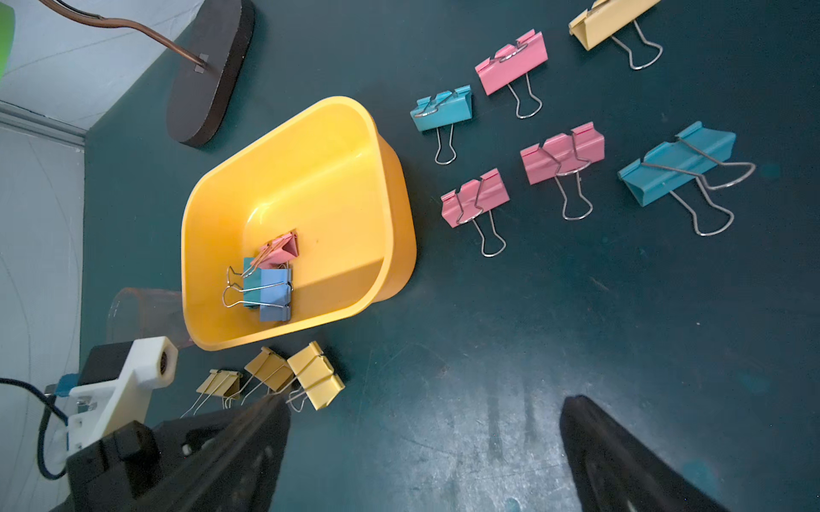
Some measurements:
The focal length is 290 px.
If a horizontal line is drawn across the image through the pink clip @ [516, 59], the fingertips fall below it.
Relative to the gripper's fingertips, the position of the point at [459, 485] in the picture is lower.
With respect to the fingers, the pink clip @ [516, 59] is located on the right.
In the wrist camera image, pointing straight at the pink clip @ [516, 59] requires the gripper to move up.
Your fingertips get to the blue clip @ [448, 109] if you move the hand 2 centimetres to the right, 8 centimetres up and 21 centimetres forward.
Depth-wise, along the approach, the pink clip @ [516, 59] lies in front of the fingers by 21 centimetres.
